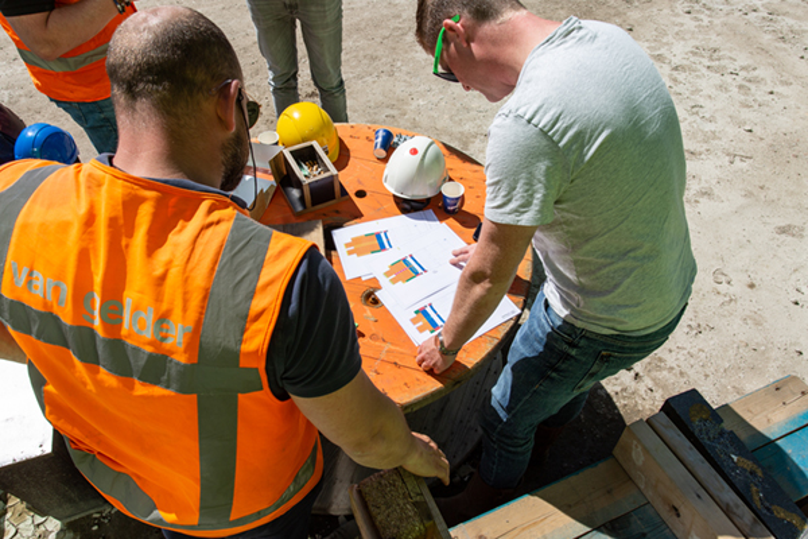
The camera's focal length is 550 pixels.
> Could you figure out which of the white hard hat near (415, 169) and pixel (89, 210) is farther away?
white hard hat near (415, 169)
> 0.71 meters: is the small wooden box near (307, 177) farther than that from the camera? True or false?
True
